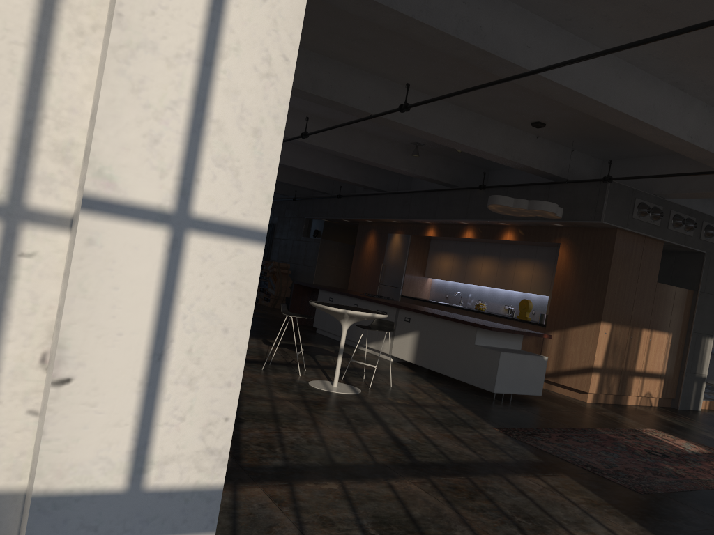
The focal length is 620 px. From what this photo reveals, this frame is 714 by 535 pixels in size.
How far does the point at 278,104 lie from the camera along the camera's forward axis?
1461 mm

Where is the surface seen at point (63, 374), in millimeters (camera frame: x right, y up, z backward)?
(-660, -193, -1276)

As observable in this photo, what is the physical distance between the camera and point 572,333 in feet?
32.3

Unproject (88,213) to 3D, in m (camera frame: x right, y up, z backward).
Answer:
(-0.61, 0.14, -1.27)

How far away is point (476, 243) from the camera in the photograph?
13.0 m

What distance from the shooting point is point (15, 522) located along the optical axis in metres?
1.38

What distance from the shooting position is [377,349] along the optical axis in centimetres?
1071

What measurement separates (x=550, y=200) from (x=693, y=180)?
2.07 m

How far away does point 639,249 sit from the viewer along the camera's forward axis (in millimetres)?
9711

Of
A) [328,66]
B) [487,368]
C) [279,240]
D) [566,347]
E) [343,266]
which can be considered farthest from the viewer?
[279,240]

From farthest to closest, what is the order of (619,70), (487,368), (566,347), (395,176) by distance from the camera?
(395,176) > (566,347) > (487,368) > (619,70)

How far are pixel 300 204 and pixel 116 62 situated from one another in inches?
685

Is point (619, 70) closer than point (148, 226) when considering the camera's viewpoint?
No

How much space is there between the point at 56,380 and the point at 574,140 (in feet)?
30.8

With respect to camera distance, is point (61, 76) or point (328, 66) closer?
point (61, 76)

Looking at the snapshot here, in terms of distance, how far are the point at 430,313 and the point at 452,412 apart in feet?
8.56

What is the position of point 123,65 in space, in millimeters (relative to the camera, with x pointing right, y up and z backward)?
(-540, 448, -1280)

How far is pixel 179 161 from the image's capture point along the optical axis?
4.45ft

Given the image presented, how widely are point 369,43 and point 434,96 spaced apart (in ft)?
5.83

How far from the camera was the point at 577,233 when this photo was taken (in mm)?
10040

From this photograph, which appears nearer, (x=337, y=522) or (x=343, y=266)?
(x=337, y=522)

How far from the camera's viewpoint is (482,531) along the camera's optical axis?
3600mm

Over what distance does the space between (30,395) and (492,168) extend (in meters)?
12.0
